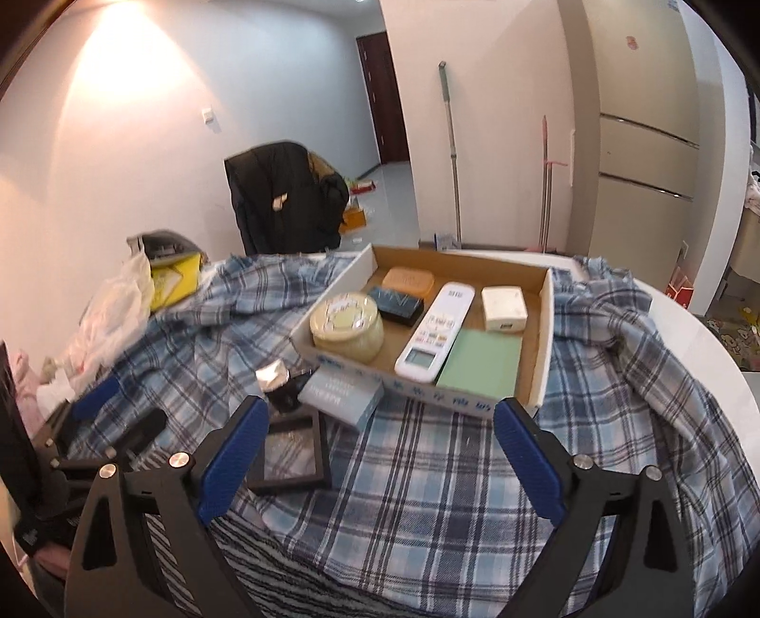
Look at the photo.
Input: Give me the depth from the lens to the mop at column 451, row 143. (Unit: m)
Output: The camera is 1.33 m from the mop at column 451, row 143.
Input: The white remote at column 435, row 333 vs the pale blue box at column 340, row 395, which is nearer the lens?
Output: It's the pale blue box.
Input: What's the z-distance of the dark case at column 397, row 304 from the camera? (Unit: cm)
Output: Close to 33 cm.
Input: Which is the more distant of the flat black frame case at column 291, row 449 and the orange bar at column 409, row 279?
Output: The orange bar is deeper.
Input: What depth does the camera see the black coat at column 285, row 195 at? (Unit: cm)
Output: Around 135 cm.
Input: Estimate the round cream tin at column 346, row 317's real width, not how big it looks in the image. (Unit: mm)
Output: Somewhere near 75 mm.
